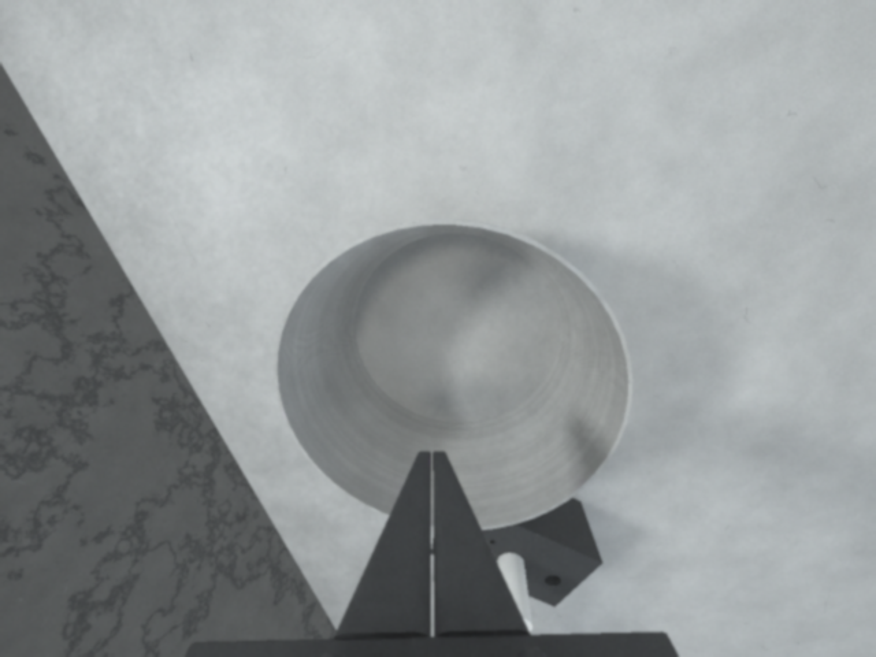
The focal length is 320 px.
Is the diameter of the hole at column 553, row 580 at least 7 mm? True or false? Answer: true
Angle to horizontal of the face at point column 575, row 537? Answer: 90 degrees
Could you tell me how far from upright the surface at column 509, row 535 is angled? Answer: 90 degrees
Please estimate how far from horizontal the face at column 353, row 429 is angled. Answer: 84 degrees
